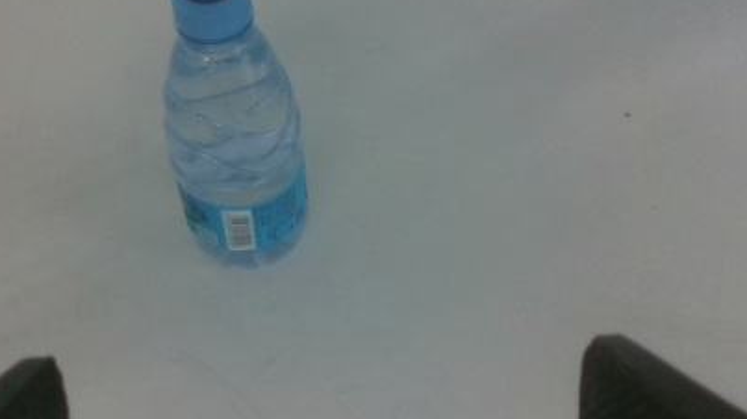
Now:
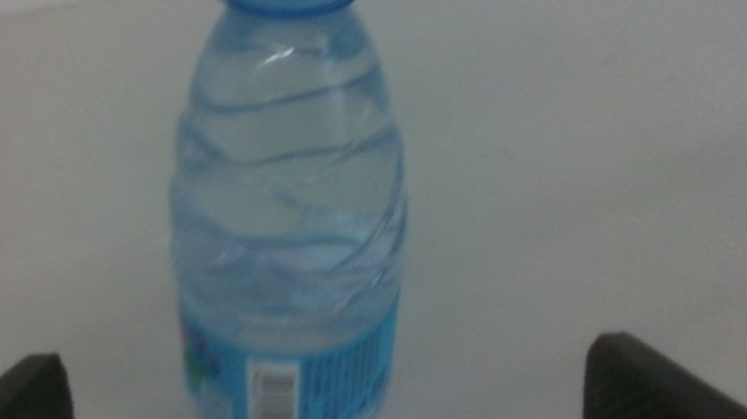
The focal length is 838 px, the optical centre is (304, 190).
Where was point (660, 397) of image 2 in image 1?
on the gripper
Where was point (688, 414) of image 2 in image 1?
on the gripper
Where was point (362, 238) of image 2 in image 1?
[275, 140]
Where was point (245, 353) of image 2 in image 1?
[220, 207]
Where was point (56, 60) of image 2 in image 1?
out of view
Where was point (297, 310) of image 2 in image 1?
[244, 184]
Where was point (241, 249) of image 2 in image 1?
[209, 156]
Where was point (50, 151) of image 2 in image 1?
[68, 75]
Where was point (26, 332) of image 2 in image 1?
[84, 206]
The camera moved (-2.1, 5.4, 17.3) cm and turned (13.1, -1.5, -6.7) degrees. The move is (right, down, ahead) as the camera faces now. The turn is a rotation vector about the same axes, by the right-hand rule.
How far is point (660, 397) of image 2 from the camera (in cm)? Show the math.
Same point in image 1: it moves with the camera, so can't triangulate
Estimated depth ≈ 9.7 cm
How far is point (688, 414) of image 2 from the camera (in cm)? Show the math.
Same point in image 1: it moves with the camera, so can't triangulate
Estimated depth ≈ 9.2 cm
